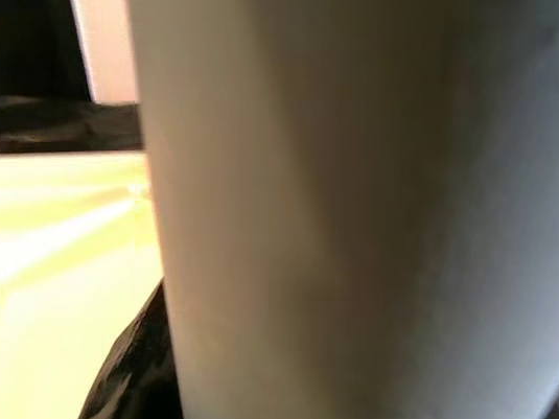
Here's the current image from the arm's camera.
- What's the spatial distance between pixel 101,41 and the white leg at 351,218 in centimeters?
- 56.9 centimetres.
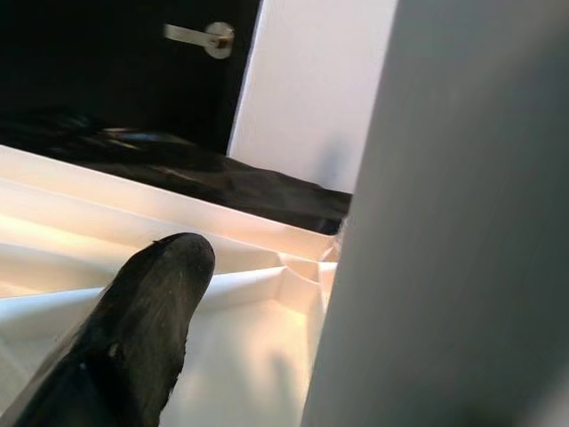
- What's the spatial distance between pixel 225,383 and pixel 253,182 in centimeters?
- 34.9 centimetres.
